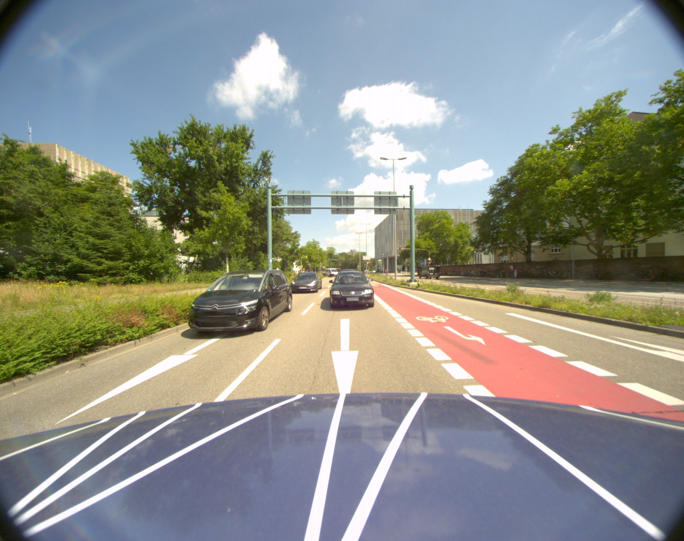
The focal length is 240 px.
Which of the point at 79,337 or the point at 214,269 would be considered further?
the point at 214,269

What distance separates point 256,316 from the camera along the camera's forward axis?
19.3ft

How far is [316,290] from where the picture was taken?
16.2 metres

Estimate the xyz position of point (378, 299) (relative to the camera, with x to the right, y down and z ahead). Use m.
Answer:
(1.81, 1.39, 12.44)

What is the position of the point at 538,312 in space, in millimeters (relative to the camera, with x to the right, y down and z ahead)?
(6049, 1224, 7422)

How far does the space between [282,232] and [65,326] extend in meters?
45.7

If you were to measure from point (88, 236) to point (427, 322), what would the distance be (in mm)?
21783

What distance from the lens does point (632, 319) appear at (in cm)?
554

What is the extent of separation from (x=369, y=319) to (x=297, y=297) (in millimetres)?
8290

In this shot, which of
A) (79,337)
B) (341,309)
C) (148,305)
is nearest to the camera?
(79,337)

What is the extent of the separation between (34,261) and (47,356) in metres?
19.0

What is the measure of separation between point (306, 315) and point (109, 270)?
629 inches

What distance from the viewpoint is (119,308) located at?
584 centimetres

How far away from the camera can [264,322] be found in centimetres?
630

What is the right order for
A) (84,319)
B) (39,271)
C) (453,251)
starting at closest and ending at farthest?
(84,319), (39,271), (453,251)

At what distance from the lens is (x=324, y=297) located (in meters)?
14.7

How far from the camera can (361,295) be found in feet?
30.0

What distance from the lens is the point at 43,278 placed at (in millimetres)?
15965

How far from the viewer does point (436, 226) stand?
54436 millimetres

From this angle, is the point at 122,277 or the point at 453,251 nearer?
the point at 122,277

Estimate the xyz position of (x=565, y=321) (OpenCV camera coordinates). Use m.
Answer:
(6.05, 1.32, 6.55)

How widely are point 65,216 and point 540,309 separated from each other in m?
32.0

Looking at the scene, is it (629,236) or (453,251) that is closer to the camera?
(629,236)
